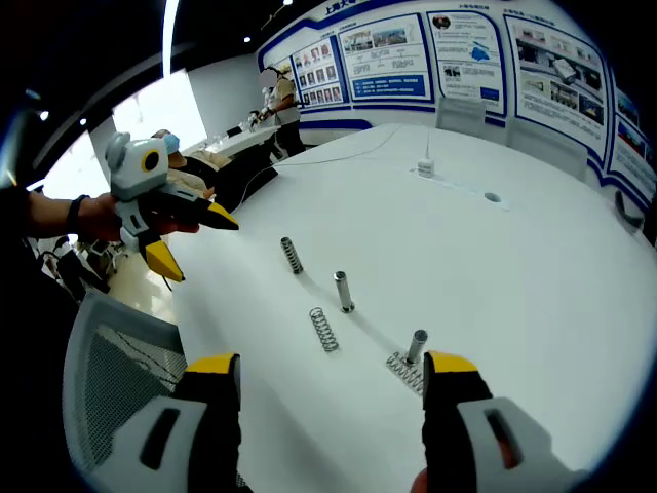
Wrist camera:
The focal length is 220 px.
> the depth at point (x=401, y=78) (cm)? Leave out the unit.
165.0
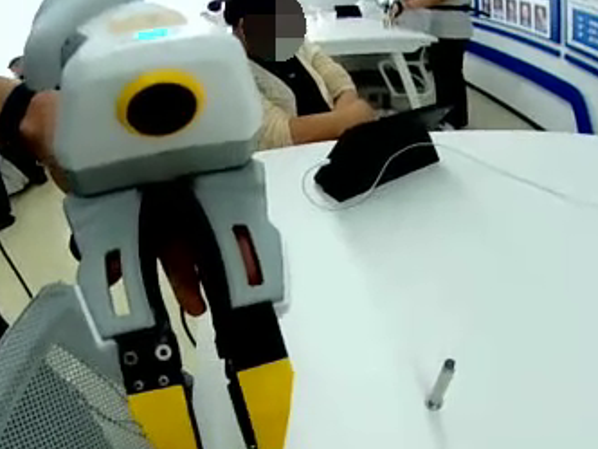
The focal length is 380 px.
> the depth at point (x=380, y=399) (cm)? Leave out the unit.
29.8
